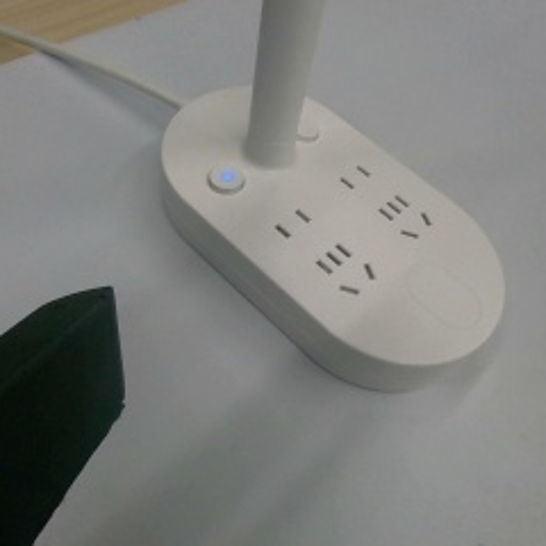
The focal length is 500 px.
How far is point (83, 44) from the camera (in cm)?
30.0
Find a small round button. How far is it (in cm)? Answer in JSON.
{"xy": [226, 176], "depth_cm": 22.0}
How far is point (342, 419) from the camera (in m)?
0.203
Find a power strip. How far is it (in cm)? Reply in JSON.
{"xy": [342, 244], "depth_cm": 21.4}
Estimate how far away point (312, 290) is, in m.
0.200
